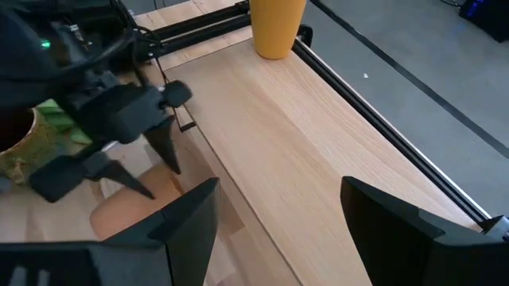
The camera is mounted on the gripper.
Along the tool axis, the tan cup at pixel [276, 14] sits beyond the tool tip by 306 mm.
